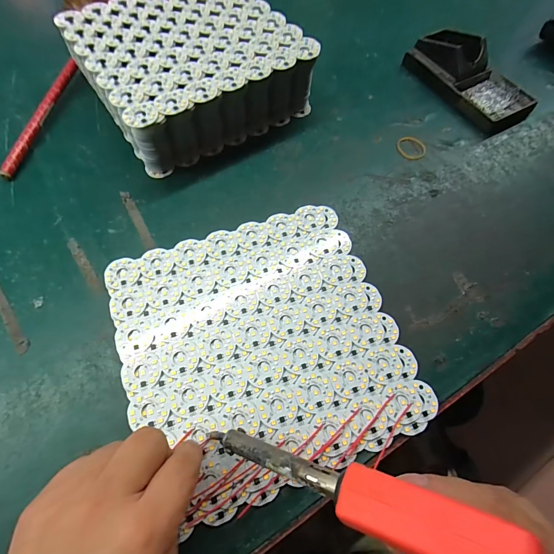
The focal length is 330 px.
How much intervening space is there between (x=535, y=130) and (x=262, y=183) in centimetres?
34.7

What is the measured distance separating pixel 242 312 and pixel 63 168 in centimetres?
26.2

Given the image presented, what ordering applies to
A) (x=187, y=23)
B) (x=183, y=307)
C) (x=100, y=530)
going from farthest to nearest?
(x=187, y=23), (x=183, y=307), (x=100, y=530)

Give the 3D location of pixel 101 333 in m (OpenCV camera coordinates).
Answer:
(-0.148, 0.047, 0.278)

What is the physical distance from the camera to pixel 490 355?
280 millimetres

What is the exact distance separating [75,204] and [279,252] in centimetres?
21.7

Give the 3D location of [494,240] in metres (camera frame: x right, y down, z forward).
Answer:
(0.215, -0.036, 0.326)

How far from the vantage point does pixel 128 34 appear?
13.84 inches

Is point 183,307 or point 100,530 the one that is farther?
point 183,307

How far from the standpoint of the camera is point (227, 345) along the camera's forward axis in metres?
0.27

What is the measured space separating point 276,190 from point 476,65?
0.31 metres

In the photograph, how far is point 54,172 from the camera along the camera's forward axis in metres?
0.36

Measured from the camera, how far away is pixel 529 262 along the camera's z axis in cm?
32.1

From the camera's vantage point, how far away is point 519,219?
0.34m

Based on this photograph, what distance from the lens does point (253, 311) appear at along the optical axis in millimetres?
288

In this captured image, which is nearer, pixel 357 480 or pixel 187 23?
pixel 357 480

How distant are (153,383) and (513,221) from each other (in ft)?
1.23

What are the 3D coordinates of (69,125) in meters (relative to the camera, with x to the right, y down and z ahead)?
(-0.242, -0.177, 0.386)

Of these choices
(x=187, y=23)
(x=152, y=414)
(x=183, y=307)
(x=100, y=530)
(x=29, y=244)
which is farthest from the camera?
(x=187, y=23)

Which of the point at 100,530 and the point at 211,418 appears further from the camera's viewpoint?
the point at 211,418

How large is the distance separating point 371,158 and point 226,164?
0.17 meters

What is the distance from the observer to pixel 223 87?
1.042 feet

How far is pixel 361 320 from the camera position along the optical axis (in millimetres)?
287
